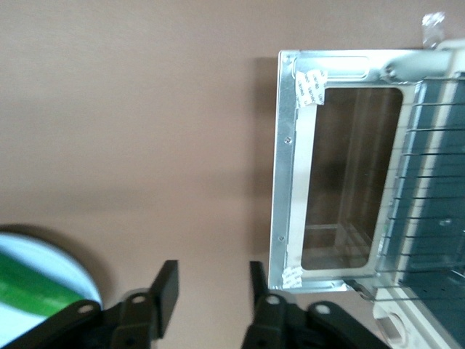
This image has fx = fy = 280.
Input: how far left or right do the fingers have to go to be in line with the cucumber at (29, 283)
(Unit: meters) Roughly is fine.
Output: left: 0.24 m
Input: Along the line the hand is pointing, how far ahead of the fingertips does the cucumber at (29, 283) lie? (Unit: meters) Roughly is fine.
Output: ~0.17 m
Input: Is the cucumber at (29, 283) higher or lower than the gripper's aim point in the wrist camera, and by what distance? (Unit: meters) Roughly is fine.
Output: down: 0.10 m
